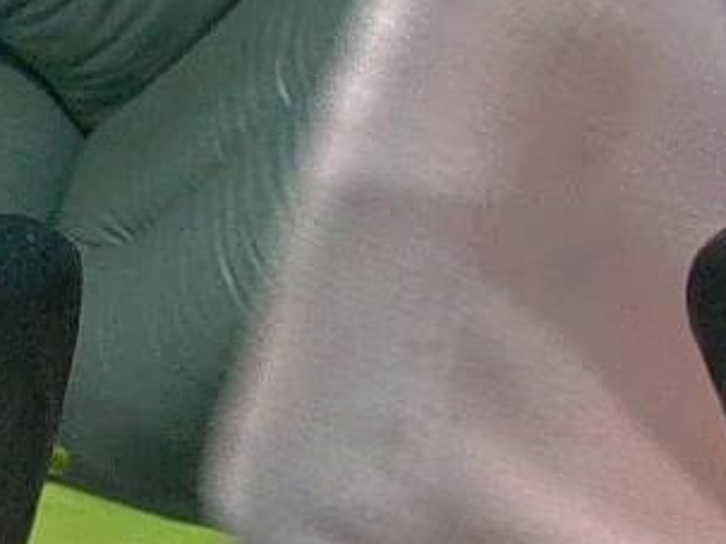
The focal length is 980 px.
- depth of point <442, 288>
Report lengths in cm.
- 11.2 cm
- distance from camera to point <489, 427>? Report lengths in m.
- 0.122 m
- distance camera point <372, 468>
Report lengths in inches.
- 4.6 in
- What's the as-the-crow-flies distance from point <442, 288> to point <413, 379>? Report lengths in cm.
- 1.1 cm
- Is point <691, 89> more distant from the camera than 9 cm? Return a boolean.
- True
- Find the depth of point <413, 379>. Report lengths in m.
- 0.114 m
